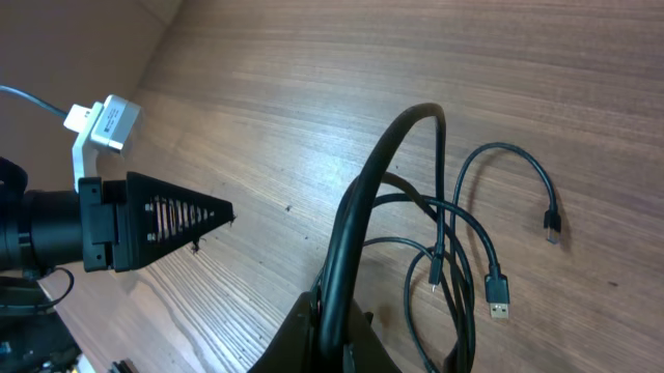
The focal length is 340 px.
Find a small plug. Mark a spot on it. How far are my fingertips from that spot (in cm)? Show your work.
Where the fingertips would meet: pixel (327, 309), depth ≈ 9.5 cm
Small plug: pixel (552, 217), depth ≈ 32.9 cm
Ahead = object depth - fingertip depth = 32.9 - 9.5 = 23.4 cm
Right of the fingertips ≈ 22.1 cm
Down from the fingertips ≈ -0.4 cm
Straight-line distance = sqrt(ahead^2 + right^2 + down^2) = sqrt(23.4^2 + 22.1^2 + (-0.4)^2) = 32.2 cm
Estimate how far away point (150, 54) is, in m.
0.810
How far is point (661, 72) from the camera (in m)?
0.328
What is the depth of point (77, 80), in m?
0.717
